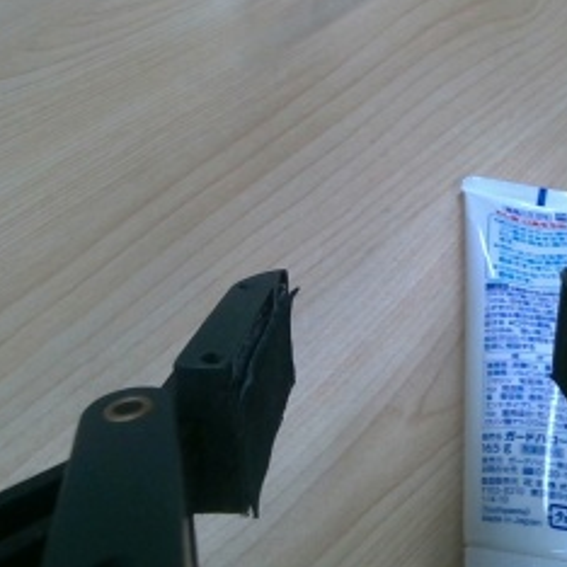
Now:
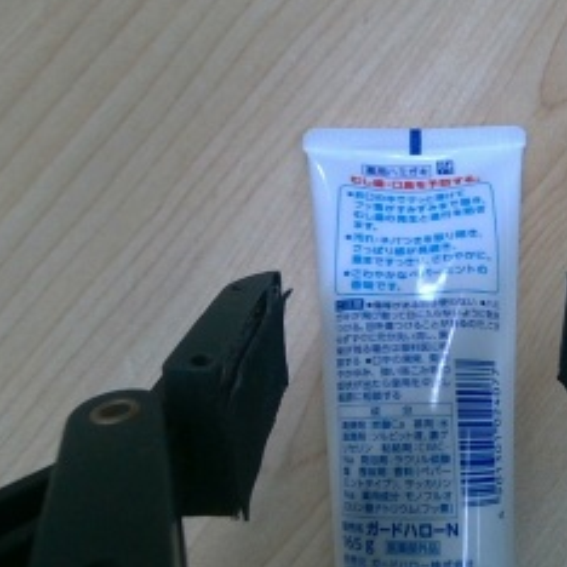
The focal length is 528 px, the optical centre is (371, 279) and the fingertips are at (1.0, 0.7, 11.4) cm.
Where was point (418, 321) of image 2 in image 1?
[547, 303]
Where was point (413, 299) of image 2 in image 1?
[542, 290]
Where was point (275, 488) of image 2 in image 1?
[406, 429]
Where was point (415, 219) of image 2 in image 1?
[541, 244]
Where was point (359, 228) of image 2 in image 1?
[503, 242]
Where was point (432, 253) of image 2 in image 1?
[555, 265]
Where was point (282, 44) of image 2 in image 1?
[450, 122]
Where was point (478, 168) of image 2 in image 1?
out of view
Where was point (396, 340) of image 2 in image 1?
[531, 312]
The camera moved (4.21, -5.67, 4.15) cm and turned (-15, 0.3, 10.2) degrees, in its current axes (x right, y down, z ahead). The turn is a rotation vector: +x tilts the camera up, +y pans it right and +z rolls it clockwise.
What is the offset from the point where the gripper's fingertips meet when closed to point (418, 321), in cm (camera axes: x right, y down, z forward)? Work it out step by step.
Same point in image 1: (547, 303)
Lens distortion: small
Corrected for the turn = (547, 303) rotated by (15, -0.3, -10.2) degrees = (538, 131)
Disparity in y = 131 - 321 = -190 px
Pixels from centre = 131 - 279 = -148 px
Depth = (focal length × move down - pixels from centre × move ahead) / disparity = (528 × (-5.67) - (-148) × 4.15) / (-190) = (-2993.76 - (-614.2)) / (-190) = -2379.56 / (-190) = 12.5 cm
Right of the camera = (x - centre x) × depth / focal length = (418 - 371) × 12.5 / 528 = 1.1 cm
Down from the camera = (y - centre y) × depth / focal length = (321 - 279) × 12.5 / 528 = 1.0 cm
From the fingertips = (right, down, depth) - fingertips = (1.1, 1.0, 12.5) - (1.0, 0.7, 11.4) = (0.1, 0.3, 1.1) cm
Between the fingers? maybe
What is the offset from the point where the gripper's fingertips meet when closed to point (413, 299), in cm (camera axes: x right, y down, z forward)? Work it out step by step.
Same point in image 1: (542, 290)
Lens distortion: small
Corrected for the turn = (542, 290) rotated by (15, -0.3, -10.2) degrees = (532, 118)
Disparity in y = 118 - 299 = -181 px
Pixels from centre = 118 - 279 = -161 px
Depth = (focal length × move down - pixels from centre × move ahead) / disparity = (528 × (-5.67) - (-161) × 4.15) / (-181) = (-2993.76 - (-668.15)) / (-181) = -2325.61 / (-181) = 12.8 cm
Right of the camera = (x - centre x) × depth / focal length = (413 - 371) × 12.8 / 528 = 1.0 cm
Down from the camera = (y - centre y) × depth / focal length = (299 - 279) × 12.8 / 528 = 0.5 cm
From the fingertips = (right, down, depth) - fingertips = (1.0, 0.5, 12.8) - (1.0, 0.7, 11.4) = (0.0, -0.2, 1.4) cm
Between the fingers? maybe
